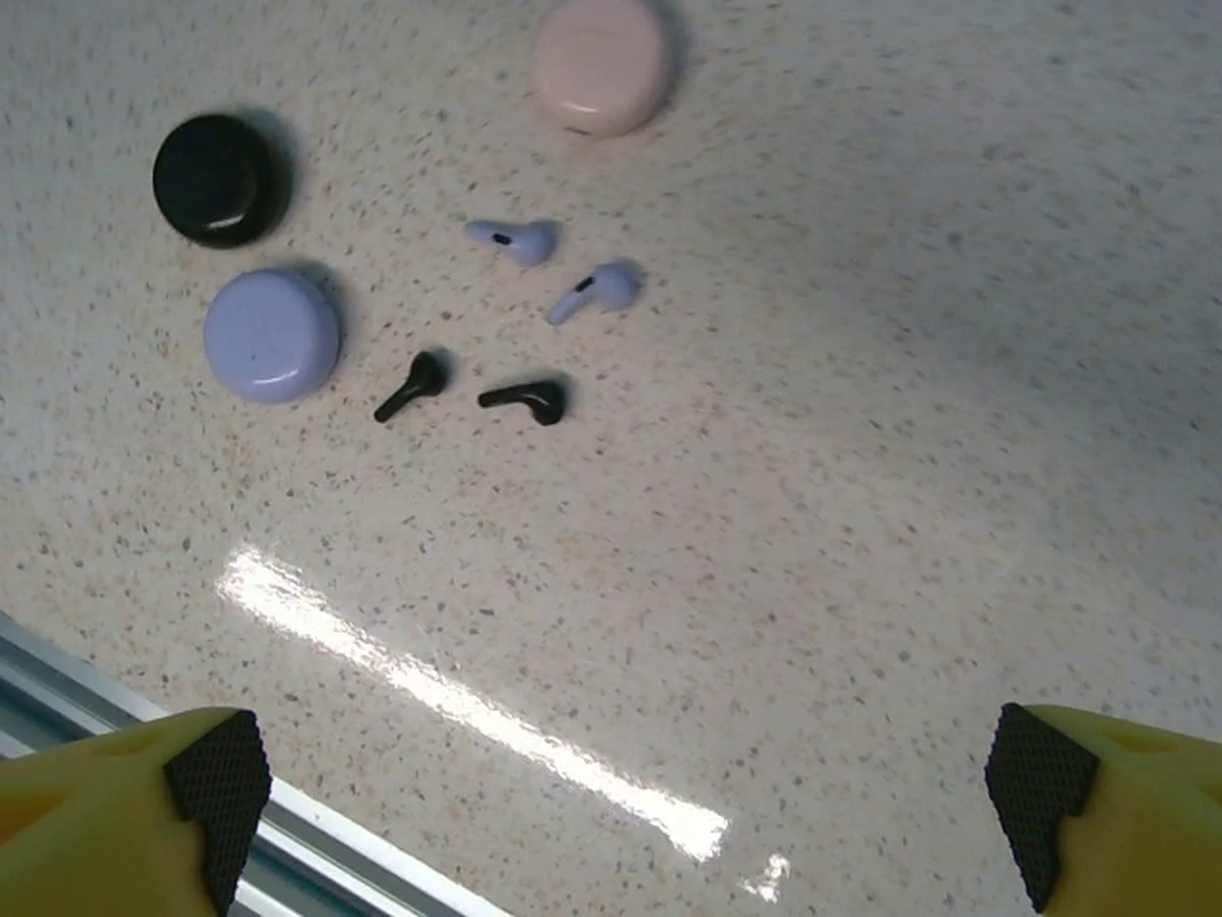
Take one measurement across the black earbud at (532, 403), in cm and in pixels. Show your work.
True size ≈ 3.3 cm
Edge pixels: (478, 403), (566, 403)
Size in pixels = 566 - 478 = 88 px
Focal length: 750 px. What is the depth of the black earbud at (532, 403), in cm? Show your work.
Depth = focal length × true size / size in pixels = 750 × 3.3 / 88 = 28.1 cm
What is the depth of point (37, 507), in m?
0.30
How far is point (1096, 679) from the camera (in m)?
0.25
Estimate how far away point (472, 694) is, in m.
0.28
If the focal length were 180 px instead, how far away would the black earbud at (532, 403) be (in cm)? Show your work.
Depth = focal length × true size / size in pixels = 180 × 3.3 / 88 = 6.8 cm
